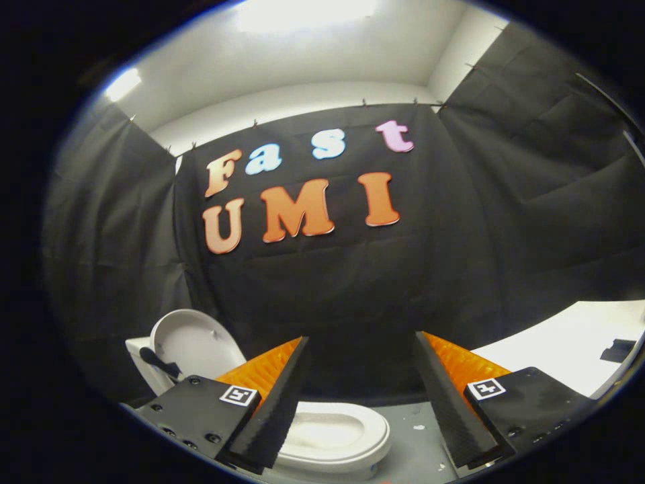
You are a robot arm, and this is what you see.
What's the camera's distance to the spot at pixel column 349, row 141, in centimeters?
Around 128.1cm
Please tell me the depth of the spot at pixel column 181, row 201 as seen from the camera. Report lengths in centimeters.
Around 144.8cm
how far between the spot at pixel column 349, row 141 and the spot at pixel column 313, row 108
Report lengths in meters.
Around 0.656m
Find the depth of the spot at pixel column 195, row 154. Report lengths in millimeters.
Around 1619mm
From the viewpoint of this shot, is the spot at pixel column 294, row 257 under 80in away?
Yes
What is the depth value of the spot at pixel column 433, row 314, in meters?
Around 0.967m
